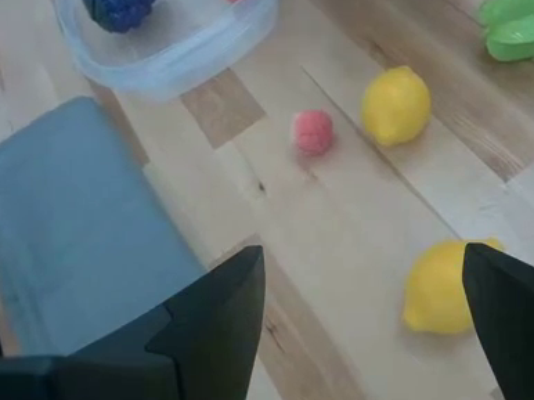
**Question:** Before I do anything, I need to know how wide the yellow lemon at (396, 111) is.
**Answer:** About 47 millimeters.

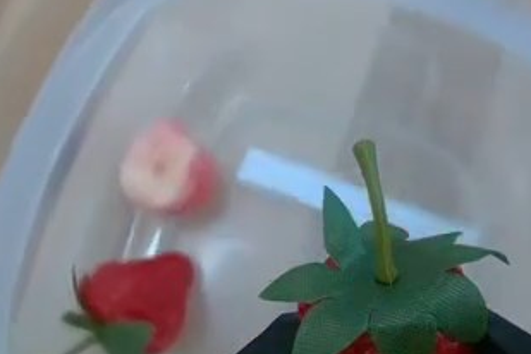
**Question:** Before I do anything, I need to know how wide the soft-edged pink cube at (167, 167) is.
**Answer:** About 29 millimeters.

